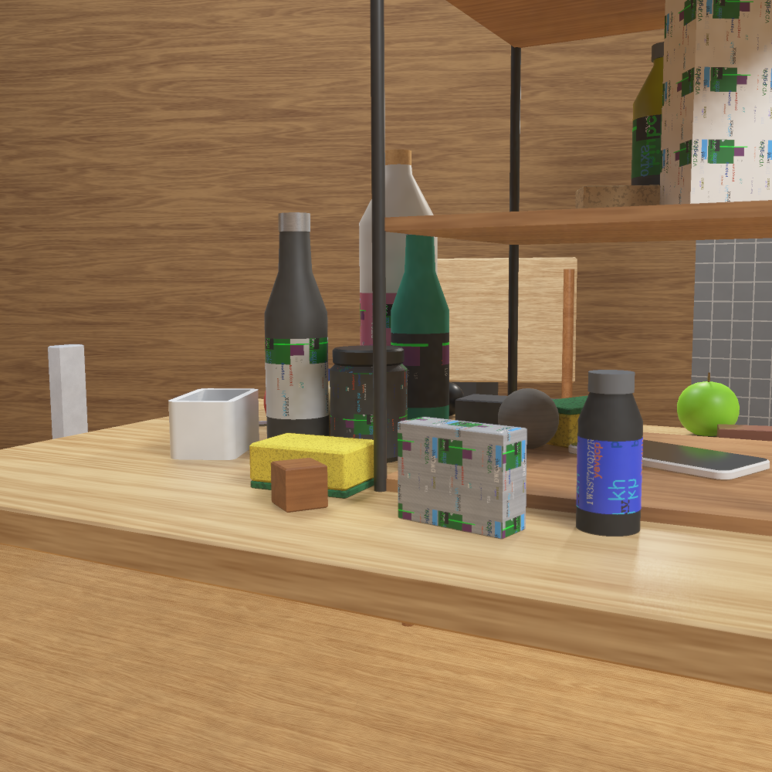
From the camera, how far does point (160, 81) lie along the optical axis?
11.615ft

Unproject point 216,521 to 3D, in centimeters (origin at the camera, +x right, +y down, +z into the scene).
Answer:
(-11.9, 9.5, 62.0)

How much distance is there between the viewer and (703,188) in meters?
0.709

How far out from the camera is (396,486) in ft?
2.305

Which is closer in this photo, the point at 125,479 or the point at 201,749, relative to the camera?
the point at 125,479

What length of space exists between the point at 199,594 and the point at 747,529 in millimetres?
1872

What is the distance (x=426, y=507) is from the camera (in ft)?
1.993

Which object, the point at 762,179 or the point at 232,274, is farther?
the point at 232,274

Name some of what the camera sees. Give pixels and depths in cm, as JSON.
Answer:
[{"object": "bottle", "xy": [296, 338], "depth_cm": 81.4}, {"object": "jar", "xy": [359, 394], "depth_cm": 79.9}]

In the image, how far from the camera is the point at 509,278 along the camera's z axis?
961mm

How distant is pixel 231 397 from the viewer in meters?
0.929

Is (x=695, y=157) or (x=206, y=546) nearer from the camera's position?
(x=206, y=546)

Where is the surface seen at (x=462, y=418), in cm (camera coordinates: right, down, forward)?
(9.0, 3.8, 104.1)

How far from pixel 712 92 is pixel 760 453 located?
32.1 cm

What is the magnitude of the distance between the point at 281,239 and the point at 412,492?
1.048ft

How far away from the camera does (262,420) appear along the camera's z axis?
42.42 inches

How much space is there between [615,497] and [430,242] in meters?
0.399

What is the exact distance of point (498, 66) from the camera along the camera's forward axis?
3362 mm
